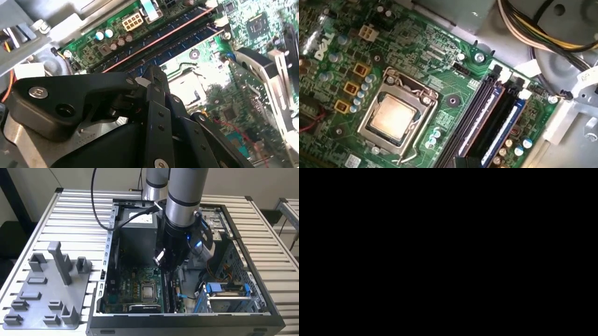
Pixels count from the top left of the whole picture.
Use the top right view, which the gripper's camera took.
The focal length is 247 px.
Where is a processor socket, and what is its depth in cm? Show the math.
Location: (395, 117)
Opposite edges: (380, 147), (415, 81)
Size in the image = √((415 - 380)² + (147 - 81)²) = 75 px
Real size ≈ 6.7 cm
Depth = focal length · real size / size in the image = 247 · 6.7 / 75 = 22.1 cm
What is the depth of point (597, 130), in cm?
22.9
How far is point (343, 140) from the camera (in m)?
0.222
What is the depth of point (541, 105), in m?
0.213
